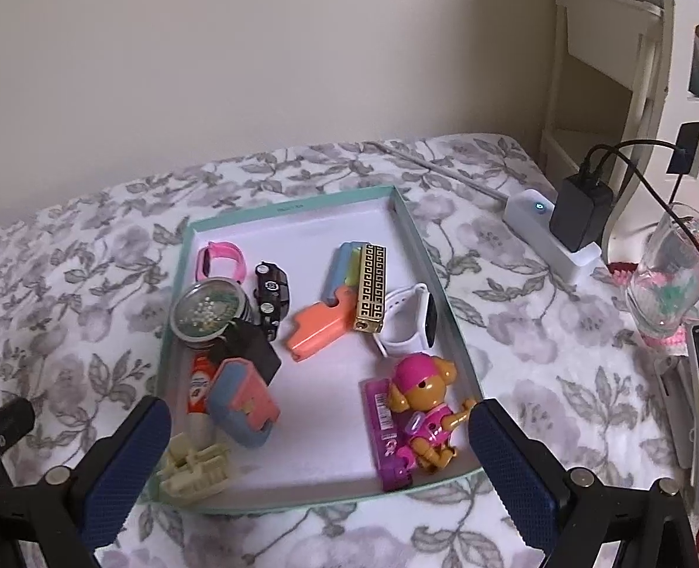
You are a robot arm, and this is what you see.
Q: nearer the camera? the teal-rimmed shallow box at (293, 207) or the black charger at (568, 227)
A: the black charger
Q: From the camera, how far is the blue-pink case at (243, 400) in m?
A: ~0.196m
Q: what is distance of the white watch at (413, 324) to the camera
I need it in m.
A: ~0.267m
Q: What's the camera depth reading for the spot at (343, 527) in m?
A: ~0.196m
Q: The cream toy at (193, 467) from the orange toy gun at (319, 325), distance in m?
A: ~0.140m
